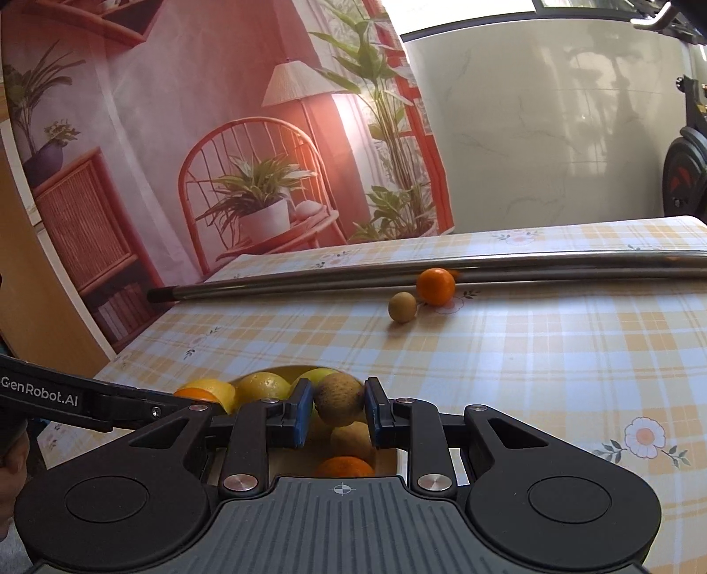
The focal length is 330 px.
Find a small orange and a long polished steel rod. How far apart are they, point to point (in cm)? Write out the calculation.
Small orange: at (435, 284), depth ≈ 29.6 cm
Long polished steel rod: at (563, 266), depth ≈ 25.6 cm
Difference across the image ≈ 12.3 cm
Depth difference = 29.6 - 25.6 = 4.0 cm
Straight-line distance = √(difference across the image² + depth difference²) = √(12.3² + 4.0²) = 12.9 cm
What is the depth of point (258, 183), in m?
0.799
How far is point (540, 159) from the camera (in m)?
1.033
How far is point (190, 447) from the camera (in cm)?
6.8
